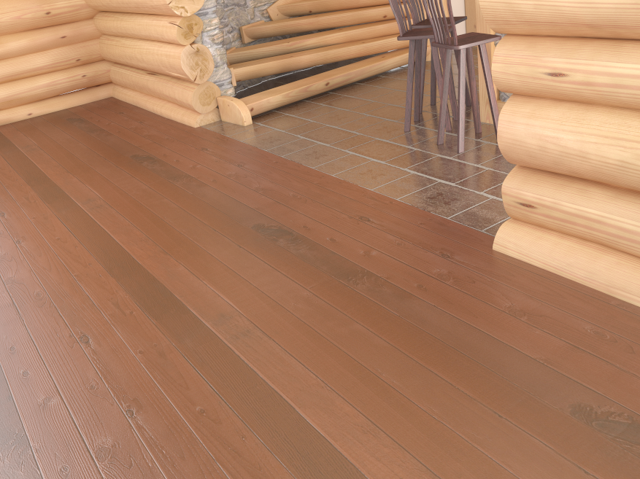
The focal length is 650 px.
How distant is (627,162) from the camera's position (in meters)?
2.88

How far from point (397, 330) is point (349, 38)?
237 inches

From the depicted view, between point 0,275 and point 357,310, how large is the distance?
263 centimetres

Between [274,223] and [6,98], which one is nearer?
[274,223]

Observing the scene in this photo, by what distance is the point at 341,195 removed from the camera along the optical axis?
4.86 m

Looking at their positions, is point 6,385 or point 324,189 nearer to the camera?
point 6,385

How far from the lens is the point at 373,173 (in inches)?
203

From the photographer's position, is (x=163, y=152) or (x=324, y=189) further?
(x=163, y=152)

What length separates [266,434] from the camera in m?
2.65

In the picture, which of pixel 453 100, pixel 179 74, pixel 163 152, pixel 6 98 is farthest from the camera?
pixel 6 98

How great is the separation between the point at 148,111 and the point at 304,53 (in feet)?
7.13

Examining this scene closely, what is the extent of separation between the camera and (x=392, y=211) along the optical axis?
4464 mm

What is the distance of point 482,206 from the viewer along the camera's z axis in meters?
4.31

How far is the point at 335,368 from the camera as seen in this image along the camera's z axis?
2977mm

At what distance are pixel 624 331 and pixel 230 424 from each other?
1.80m

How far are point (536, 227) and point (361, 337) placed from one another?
1.23 meters

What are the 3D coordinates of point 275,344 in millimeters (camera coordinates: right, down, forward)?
(-222, 524, 3225)

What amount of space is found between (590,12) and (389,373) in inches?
71.0

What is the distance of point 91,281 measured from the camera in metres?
4.18

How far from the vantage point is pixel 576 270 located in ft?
10.9

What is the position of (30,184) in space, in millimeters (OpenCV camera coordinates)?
(-2801, -536, 6320)

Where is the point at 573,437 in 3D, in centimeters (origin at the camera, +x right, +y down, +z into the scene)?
(94, 74, 238)

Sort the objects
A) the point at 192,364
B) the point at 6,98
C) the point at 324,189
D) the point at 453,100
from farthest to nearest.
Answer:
the point at 6,98 > the point at 453,100 > the point at 324,189 > the point at 192,364
